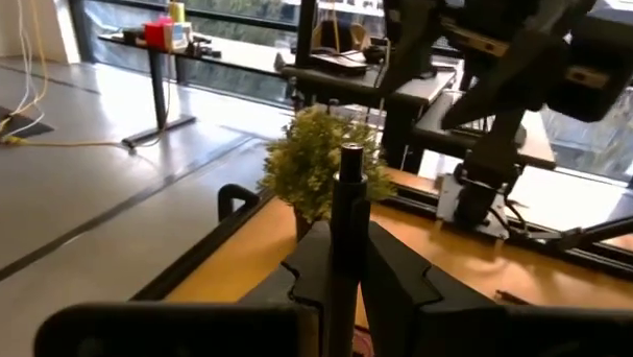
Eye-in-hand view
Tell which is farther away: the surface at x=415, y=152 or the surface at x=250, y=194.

The surface at x=415, y=152

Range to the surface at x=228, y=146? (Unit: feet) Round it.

9 ft

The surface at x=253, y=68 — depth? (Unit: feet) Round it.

6 ft

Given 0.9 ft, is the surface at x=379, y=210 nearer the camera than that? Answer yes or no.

No

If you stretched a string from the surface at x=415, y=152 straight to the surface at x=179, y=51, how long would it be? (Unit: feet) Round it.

6 ft

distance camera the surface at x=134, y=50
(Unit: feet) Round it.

13 ft

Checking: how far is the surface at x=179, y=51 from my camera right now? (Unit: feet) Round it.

7 ft

